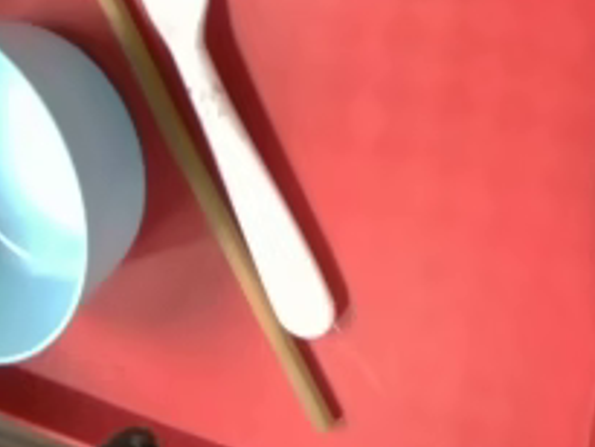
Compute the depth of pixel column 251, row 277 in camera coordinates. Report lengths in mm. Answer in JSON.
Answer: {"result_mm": 320}
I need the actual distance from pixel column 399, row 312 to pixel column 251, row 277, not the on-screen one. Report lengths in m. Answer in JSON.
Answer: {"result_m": 0.052}
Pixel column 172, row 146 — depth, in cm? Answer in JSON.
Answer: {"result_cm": 31.5}
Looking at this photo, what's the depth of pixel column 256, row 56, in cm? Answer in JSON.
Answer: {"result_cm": 29.2}
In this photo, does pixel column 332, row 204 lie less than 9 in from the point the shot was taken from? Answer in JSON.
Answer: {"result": false}
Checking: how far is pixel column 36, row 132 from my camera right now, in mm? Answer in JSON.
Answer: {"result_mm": 347}
